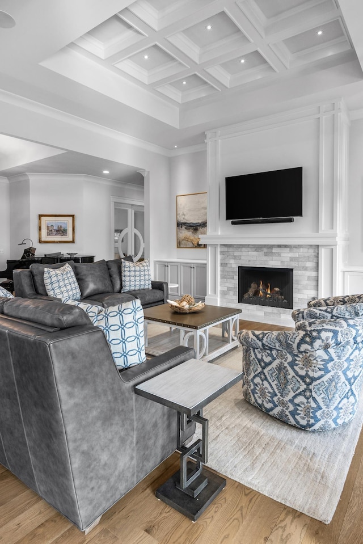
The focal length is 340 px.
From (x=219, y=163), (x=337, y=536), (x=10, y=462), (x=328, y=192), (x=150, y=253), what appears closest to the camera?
(x=337, y=536)

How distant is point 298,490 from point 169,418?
729mm

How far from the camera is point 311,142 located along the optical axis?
4.80 m

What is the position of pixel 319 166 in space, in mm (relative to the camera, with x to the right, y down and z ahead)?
(1900, -1451, 4719)

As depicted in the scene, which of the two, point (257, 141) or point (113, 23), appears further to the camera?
point (257, 141)

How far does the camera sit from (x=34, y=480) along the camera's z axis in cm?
159

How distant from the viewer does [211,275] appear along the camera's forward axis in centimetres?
595

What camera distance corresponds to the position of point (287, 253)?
5090 mm

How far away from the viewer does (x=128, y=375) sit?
5.31 feet

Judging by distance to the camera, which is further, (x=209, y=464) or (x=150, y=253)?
(x=150, y=253)

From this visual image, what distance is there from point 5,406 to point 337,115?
4.91 metres

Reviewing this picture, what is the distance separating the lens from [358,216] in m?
5.01

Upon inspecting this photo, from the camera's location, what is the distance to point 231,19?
3420mm

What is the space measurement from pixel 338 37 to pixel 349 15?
0.96 metres

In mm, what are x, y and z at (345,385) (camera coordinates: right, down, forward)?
(1024, 710, 2146)

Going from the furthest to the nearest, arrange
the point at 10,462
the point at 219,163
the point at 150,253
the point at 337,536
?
1. the point at 150,253
2. the point at 219,163
3. the point at 10,462
4. the point at 337,536

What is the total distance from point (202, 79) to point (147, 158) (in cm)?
213

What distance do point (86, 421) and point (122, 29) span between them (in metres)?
3.95

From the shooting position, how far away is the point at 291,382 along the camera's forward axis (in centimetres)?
217

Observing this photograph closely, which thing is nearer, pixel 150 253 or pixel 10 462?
pixel 10 462

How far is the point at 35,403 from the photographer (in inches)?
54.8

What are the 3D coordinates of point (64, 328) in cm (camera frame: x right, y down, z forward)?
(-49, 24, 145)

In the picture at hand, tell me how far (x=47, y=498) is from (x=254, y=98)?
5121 millimetres
